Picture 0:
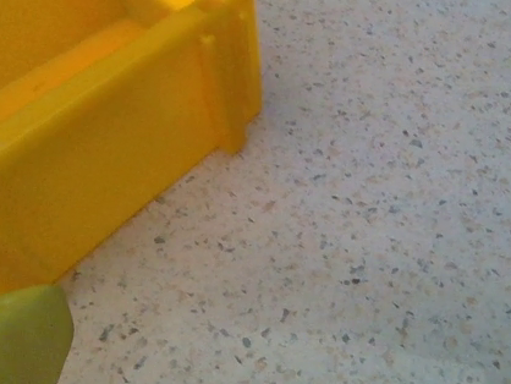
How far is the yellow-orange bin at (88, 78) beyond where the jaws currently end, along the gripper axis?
Approximately 51 mm.
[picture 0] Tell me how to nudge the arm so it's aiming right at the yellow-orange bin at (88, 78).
Left: 57 mm, then up: 29 mm.
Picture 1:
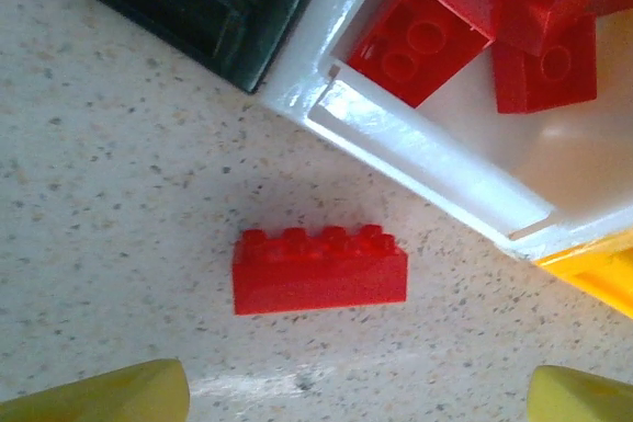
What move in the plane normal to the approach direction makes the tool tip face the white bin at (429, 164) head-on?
Right: 23 mm, then up: 28 mm.
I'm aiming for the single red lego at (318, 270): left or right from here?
Left.
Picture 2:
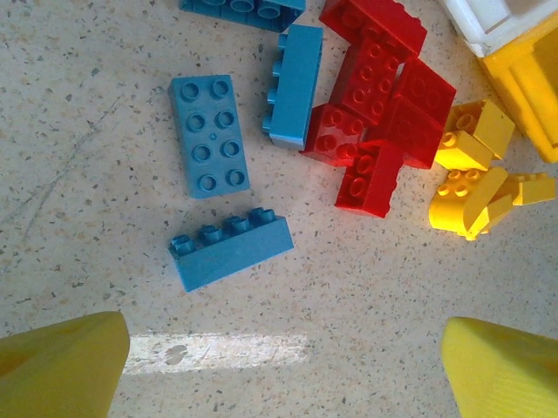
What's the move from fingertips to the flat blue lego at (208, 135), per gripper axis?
Left: 41 mm, then up: 25 mm, then forward: 111 mm.
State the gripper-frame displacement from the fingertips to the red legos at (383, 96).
Right: 64 mm, then up: 38 mm, then forward: 166 mm.
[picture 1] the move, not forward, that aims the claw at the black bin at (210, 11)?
Left: 41 mm, then up: 73 mm.
